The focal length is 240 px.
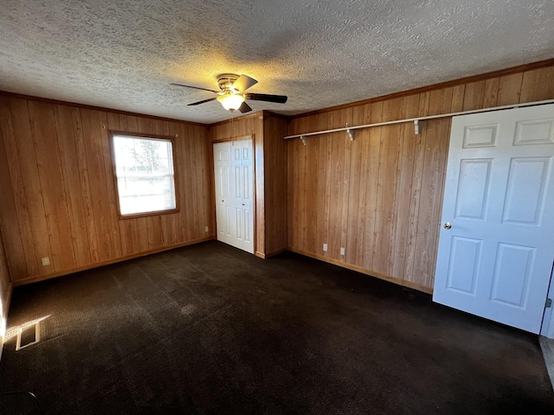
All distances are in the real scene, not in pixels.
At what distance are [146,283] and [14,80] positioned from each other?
262 centimetres

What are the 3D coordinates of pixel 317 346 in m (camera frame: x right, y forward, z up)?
(0.35, 2.07, -1.21)

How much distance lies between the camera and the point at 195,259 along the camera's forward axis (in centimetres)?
403

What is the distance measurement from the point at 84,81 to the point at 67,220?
6.61 ft

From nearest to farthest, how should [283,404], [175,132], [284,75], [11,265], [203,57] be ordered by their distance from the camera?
1. [283,404]
2. [203,57]
3. [284,75]
4. [11,265]
5. [175,132]

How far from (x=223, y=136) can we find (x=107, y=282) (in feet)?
9.79

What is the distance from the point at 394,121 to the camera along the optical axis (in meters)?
2.84

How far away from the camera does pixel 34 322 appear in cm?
240

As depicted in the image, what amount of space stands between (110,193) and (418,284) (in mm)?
4607

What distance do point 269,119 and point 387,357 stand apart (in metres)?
3.44

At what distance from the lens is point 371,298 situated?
9.24ft

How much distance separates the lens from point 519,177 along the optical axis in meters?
2.16

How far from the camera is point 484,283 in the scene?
2.41 metres

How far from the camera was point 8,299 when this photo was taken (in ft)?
8.91

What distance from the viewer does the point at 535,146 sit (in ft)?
6.79

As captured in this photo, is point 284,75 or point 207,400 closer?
point 207,400

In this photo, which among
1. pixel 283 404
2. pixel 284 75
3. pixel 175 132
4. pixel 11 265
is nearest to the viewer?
pixel 283 404

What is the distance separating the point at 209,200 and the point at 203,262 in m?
1.56

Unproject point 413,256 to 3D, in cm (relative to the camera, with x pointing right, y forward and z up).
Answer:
(171, 298, -61)

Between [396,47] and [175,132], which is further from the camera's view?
[175,132]

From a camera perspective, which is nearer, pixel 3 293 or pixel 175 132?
pixel 3 293

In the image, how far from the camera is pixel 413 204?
2915 mm

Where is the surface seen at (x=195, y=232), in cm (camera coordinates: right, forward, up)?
(-168, 489, -51)
